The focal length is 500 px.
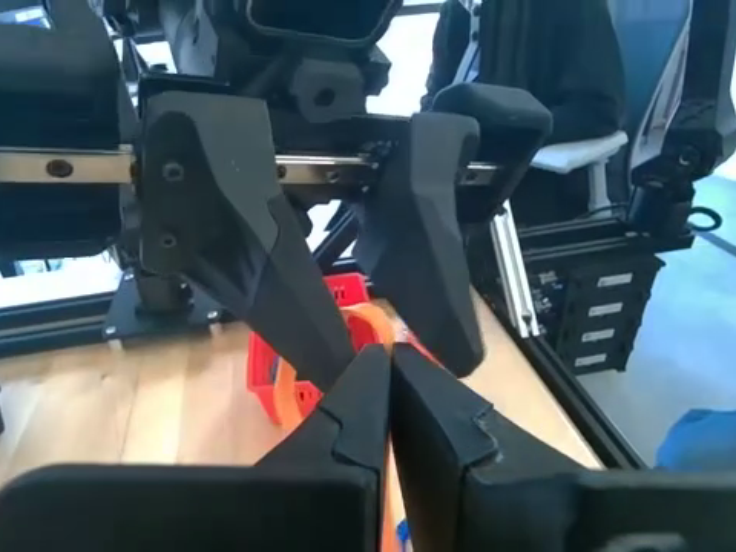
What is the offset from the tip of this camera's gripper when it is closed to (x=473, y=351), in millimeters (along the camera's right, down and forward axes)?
(22, -1, 15)

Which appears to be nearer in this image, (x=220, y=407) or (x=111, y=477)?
(x=111, y=477)

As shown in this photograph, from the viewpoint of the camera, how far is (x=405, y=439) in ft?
0.282

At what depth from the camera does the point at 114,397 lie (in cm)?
45.5

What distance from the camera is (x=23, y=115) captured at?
0.360 feet

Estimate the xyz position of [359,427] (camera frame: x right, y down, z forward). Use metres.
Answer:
(-0.001, 0.021, 0.068)

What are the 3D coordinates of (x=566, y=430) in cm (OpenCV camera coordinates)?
(16.2, 12.7, 41.5)

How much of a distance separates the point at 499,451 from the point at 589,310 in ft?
2.071

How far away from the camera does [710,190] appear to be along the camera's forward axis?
254.0 centimetres

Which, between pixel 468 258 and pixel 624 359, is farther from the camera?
pixel 624 359

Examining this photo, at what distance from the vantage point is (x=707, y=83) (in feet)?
1.824

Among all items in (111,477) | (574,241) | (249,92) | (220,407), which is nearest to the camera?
(111,477)

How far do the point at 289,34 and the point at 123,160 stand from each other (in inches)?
2.50

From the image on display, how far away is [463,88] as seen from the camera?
177 mm

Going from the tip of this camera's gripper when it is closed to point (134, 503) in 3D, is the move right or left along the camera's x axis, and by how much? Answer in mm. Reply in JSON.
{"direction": "left", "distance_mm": 20}

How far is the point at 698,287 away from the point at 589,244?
1593 mm

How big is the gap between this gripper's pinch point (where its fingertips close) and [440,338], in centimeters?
2.9

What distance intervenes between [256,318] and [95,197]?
2.34 inches

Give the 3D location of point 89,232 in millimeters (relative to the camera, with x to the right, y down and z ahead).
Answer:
(-82, -13, 141)

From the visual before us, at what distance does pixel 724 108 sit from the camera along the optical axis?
0.555 meters

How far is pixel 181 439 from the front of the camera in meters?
0.414

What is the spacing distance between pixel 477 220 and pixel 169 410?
354mm

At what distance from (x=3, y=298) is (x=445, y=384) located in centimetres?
67.9

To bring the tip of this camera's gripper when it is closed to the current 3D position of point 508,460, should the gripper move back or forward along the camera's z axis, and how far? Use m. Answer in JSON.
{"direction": "back", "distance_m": 0.050}

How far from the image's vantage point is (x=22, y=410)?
44.4 cm

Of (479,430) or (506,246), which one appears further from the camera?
(506,246)

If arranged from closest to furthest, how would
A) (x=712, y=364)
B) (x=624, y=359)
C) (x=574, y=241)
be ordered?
(x=574, y=241), (x=624, y=359), (x=712, y=364)
